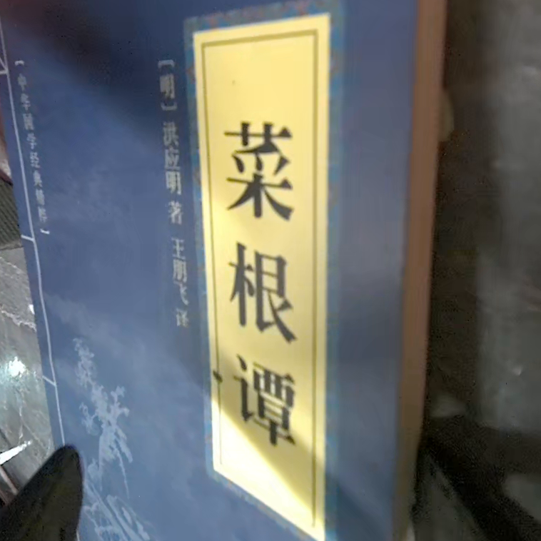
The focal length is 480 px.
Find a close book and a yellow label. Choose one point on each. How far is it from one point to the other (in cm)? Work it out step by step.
Close book: at (221, 77), depth ≈ 8.8 cm
Yellow label: at (264, 62), depth ≈ 8.2 cm
Offset across the image ≈ 0.8 cm
Depth offset = 8.8 - 8.2 = 0.6 cm
Total distance = √(offset across the image² + depth offset²) = √(0.8² + 0.6²) = 1.0 cm
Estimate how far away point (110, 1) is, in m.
0.104
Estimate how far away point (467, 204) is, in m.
0.081
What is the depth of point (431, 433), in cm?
9.4
